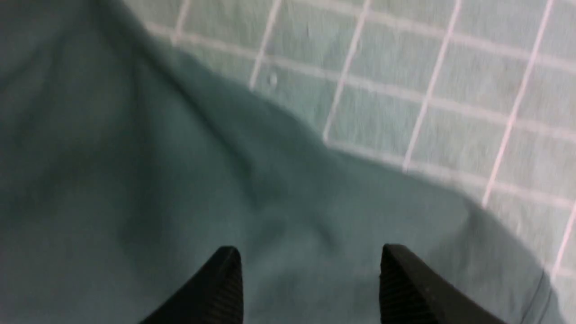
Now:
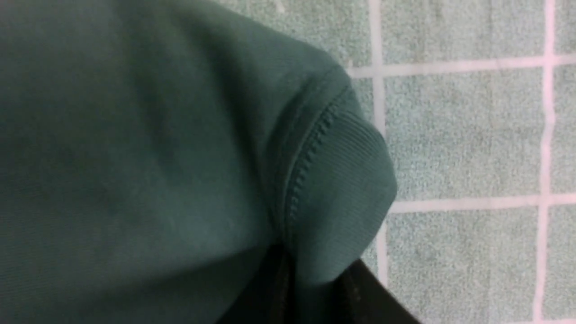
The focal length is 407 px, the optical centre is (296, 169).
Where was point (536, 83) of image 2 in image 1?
out of view
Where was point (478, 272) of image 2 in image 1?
out of view
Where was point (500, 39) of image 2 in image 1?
out of view
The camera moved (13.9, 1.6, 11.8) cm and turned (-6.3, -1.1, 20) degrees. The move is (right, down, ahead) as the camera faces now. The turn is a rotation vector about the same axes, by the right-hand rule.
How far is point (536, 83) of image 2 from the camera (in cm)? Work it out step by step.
Same point in image 1: out of view, so can't triangulate
Depth by eye ≈ 11.5 cm
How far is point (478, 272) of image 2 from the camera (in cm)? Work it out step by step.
Same point in image 1: out of view, so can't triangulate
Depth by eye ≈ 12.5 cm
